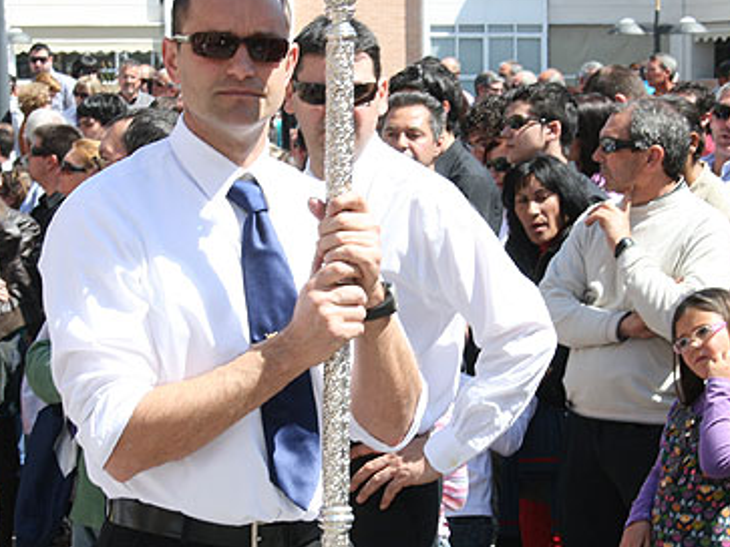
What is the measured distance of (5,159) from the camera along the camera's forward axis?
12897 mm

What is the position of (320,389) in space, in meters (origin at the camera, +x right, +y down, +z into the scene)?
(-0.09, 0.23, 3.57)

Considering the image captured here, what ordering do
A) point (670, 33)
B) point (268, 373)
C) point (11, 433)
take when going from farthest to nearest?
point (670, 33) > point (11, 433) > point (268, 373)

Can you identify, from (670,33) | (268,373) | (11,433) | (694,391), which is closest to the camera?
(268,373)

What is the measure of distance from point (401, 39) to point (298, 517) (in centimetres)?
4787

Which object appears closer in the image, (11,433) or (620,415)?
(620,415)

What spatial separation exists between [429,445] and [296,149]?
326 centimetres

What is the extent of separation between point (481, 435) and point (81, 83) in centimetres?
1240

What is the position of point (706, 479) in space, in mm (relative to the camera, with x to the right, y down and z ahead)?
(1076, 649, 5570)

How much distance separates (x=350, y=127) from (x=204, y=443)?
652mm

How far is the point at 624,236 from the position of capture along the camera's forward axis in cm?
630

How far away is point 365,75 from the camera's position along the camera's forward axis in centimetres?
507

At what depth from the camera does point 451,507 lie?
5479 millimetres

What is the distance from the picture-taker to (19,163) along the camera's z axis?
1178 centimetres

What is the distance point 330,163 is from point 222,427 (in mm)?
534

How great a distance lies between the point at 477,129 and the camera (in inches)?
402

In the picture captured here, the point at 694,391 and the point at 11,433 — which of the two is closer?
the point at 694,391

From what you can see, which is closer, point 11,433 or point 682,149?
point 682,149

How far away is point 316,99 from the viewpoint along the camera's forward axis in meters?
5.00

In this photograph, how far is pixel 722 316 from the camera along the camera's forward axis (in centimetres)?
564

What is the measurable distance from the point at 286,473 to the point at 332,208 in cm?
57

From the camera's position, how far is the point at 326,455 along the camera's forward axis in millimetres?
3249

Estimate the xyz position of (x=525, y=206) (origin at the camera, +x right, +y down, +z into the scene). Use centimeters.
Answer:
(65, -27, 716)
